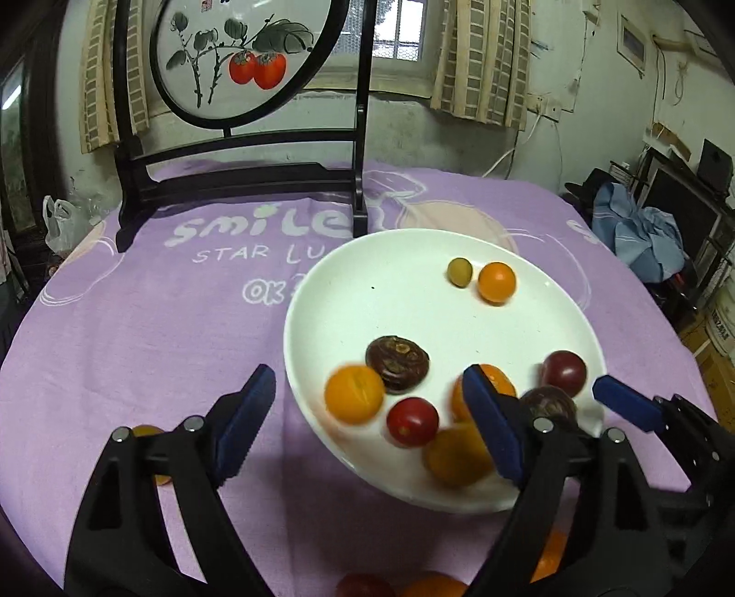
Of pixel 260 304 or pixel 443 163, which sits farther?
pixel 443 163

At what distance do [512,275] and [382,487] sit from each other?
206 mm

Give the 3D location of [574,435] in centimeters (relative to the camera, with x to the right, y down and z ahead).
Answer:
(6.6, 4.6, 6.3)

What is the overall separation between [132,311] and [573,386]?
378mm

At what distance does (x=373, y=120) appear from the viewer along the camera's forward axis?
2.708ft

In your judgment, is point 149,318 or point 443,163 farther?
point 443,163

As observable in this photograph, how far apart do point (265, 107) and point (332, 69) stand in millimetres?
685

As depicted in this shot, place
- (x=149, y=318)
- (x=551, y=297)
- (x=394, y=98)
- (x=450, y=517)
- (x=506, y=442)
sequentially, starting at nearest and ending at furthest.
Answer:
(x=506, y=442)
(x=450, y=517)
(x=149, y=318)
(x=551, y=297)
(x=394, y=98)

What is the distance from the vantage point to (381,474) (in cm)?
11.7

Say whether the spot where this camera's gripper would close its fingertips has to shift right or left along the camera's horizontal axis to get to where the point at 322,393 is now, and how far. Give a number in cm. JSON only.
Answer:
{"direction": "left", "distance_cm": 2.7}

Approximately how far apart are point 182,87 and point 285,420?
41.2cm

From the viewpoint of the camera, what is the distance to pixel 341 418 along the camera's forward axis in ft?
0.470

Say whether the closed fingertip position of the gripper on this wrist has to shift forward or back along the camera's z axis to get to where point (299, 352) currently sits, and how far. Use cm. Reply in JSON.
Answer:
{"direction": "forward", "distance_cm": 3.9}

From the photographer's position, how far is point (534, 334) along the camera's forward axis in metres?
0.223

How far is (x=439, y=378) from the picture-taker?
0.624ft

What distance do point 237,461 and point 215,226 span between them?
0.312 m

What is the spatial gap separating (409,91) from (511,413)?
974 mm

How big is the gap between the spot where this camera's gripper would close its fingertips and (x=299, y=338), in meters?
0.065

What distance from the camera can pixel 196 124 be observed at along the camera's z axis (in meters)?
0.274

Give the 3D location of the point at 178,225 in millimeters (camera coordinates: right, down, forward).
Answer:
(-257, -89, 314)

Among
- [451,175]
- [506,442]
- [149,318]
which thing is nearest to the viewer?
[506,442]

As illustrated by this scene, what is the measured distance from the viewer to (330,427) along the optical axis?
13.7 centimetres

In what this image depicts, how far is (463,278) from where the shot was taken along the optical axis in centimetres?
25.3

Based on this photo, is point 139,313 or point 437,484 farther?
point 139,313

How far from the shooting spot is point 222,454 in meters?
0.061

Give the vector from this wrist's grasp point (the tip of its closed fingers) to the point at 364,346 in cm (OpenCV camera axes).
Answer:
(-0.2, 0.6, 7.5)

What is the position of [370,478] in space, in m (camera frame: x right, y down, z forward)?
(0.001, 0.087, 0.110)
